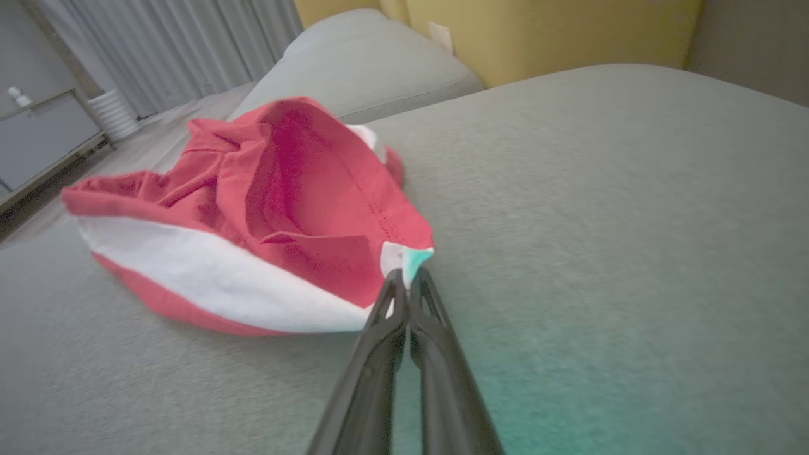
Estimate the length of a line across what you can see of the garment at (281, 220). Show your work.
Physical size ≈ 18.7 cm
Edges: (140, 297), (398, 158)
Size in the image = √((398 - 140)² + (297 - 158)²) = 293 px
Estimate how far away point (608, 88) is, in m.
0.289
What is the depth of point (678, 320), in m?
0.122
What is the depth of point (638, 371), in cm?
11.4
